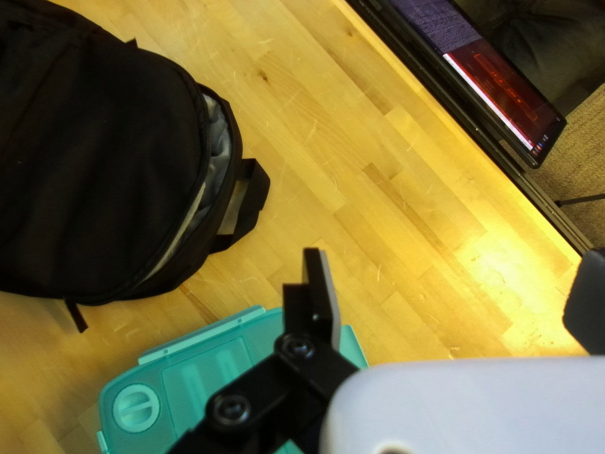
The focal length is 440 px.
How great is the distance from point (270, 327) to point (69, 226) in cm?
21.6

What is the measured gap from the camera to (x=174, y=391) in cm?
40.3

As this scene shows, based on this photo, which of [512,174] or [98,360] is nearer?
[98,360]

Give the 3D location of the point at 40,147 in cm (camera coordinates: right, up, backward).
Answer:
(-25.7, 7.8, -41.4)

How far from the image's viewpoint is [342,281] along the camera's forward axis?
0.53m

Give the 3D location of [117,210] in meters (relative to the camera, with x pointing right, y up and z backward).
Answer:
(-0.175, 0.015, -0.406)

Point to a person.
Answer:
(557,41)

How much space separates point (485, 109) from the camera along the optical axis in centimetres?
62.0

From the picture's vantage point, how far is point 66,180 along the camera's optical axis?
1.333 ft

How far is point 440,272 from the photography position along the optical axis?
55.1 centimetres

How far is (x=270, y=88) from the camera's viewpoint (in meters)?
0.57

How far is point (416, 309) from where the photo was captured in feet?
1.76

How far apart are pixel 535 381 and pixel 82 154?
432mm

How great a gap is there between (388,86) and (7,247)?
18.97 inches

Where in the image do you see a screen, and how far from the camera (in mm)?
(490, 80), 652 mm

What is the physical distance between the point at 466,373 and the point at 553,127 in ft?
2.22

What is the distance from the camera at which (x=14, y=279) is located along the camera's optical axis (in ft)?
1.41

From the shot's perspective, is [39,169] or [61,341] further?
[61,341]

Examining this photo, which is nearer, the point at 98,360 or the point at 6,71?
the point at 6,71
